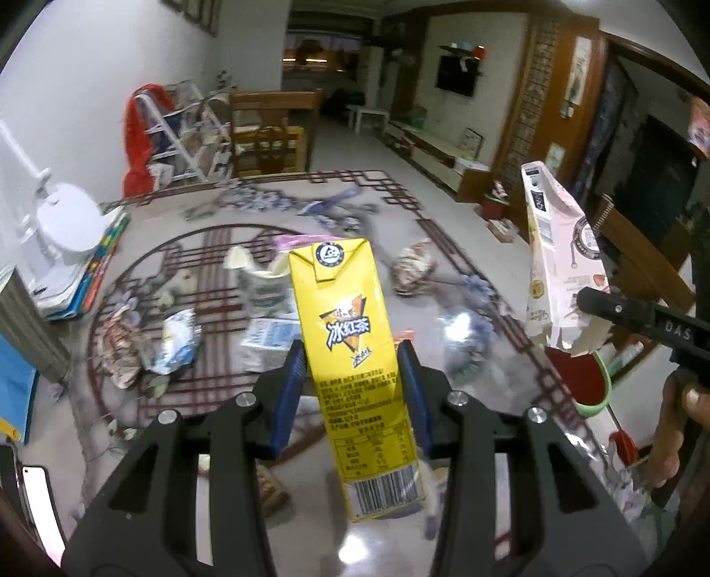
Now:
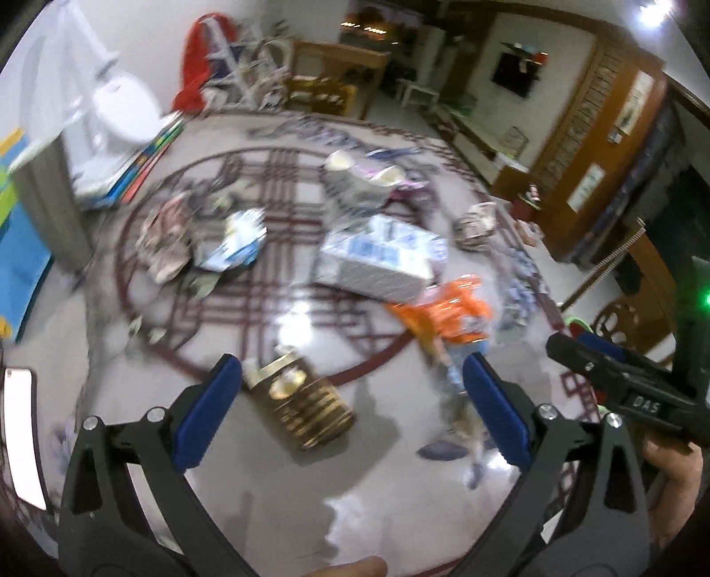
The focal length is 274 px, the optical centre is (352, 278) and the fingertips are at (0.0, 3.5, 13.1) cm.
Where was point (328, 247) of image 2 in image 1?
[248, 341]
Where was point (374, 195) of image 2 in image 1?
[273, 287]
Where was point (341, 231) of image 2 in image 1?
[260, 318]
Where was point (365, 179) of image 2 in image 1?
[259, 276]
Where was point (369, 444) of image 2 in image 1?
[314, 513]
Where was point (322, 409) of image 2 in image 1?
[260, 488]
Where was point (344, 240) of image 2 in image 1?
[263, 329]
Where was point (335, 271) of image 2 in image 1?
[258, 362]
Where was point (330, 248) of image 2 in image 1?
[249, 342]
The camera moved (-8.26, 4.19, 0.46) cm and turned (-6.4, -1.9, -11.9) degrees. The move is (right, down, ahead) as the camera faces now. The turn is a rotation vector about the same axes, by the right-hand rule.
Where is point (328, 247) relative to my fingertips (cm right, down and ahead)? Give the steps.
Same point in image 1: (248, 341)
Lens distortion: too large to triangulate
Depth by eye ≈ 26.0 cm
Right of the camera = (x − centre x) × depth ÷ focal length = (328 − 352) × 26.0 ÷ 274 = -2.3 cm
Down from the camera = (y − centre y) × depth ÷ focal length = (247 − 278) × 26.0 ÷ 274 = -2.9 cm
From the fingertips = (right, down, depth) − fingertips = (-2.3, -2.9, 26.0) − (0.0, 3.5, 13.1) = (-2.3, -6.4, 12.9) cm
Is that point where the fingertips would close? no
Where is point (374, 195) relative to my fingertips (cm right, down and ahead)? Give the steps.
Same point in image 1: (273, 287)
Lens distortion: small
With the camera's turn undone = (273, 287) rotated by (6.4, 1.9, 11.9) degrees = (285, 241)
Disparity in x = 285 − 374 = -89 px
Pixels from centre = 285 − 352 = -67 px
Depth = (focal length × move right − pixels from centre × move ahead) ÷ disparity = (274 × (-8.26) − (-67) × 0.46) ÷ (-89) = (-2263.24 − (-30.82)) ÷ (-89) = -2232.42 ÷ (-89) = 25.1 cm
Right of the camera ≈ 2.1 cm
Down from the camera ≈ -7.9 cm
From the fingertips = (right, down, depth) − fingertips = (2.1, -7.9, 25.1) − (0.0, 3.5, 13.1) = (2.1, -11.4, 12.0) cm
Is that point where the fingertips would close? no
